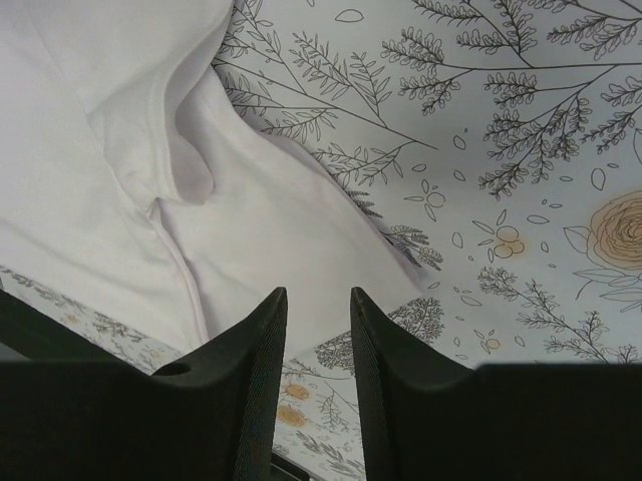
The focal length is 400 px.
The camera's distance to the surface at (92, 236) comes out to 30cm.
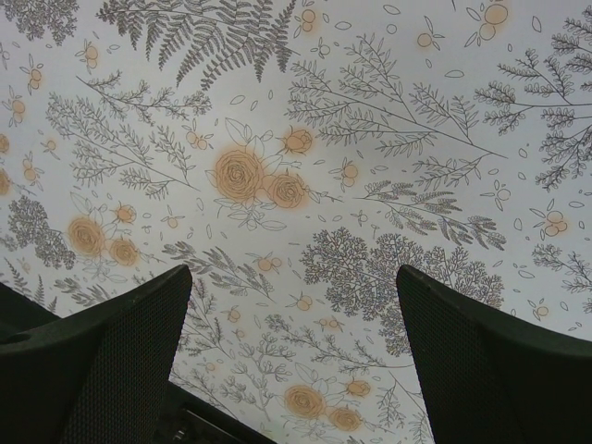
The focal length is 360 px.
The camera's distance to the surface at (479, 112) comes out to 24cm.
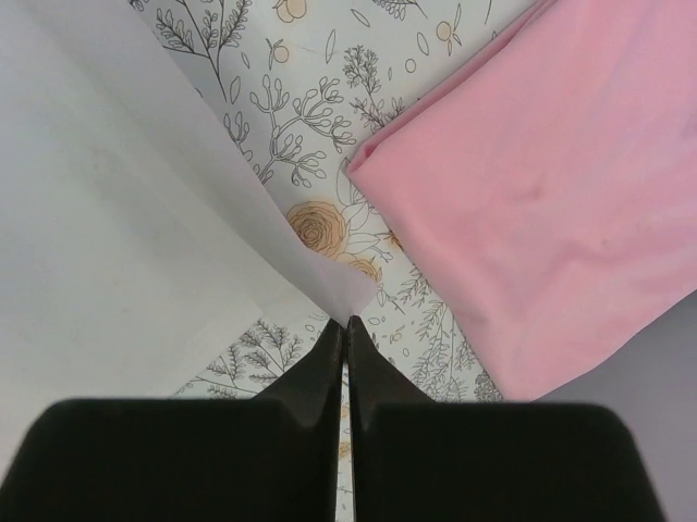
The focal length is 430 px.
The camera's distance to the surface at (511, 23) comes out to 22cm.
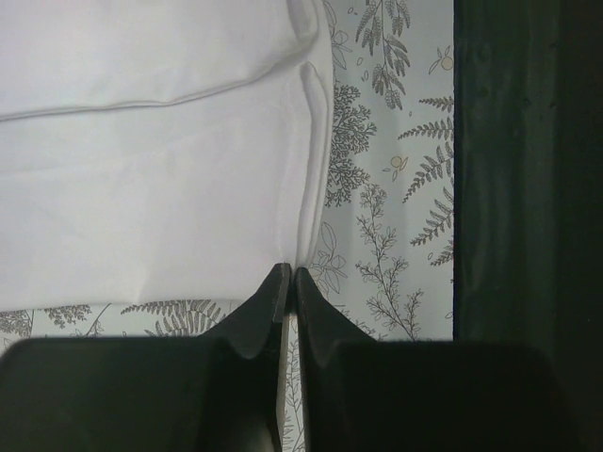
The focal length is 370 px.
The camera's distance to the surface at (420, 313) comes out to 25cm.
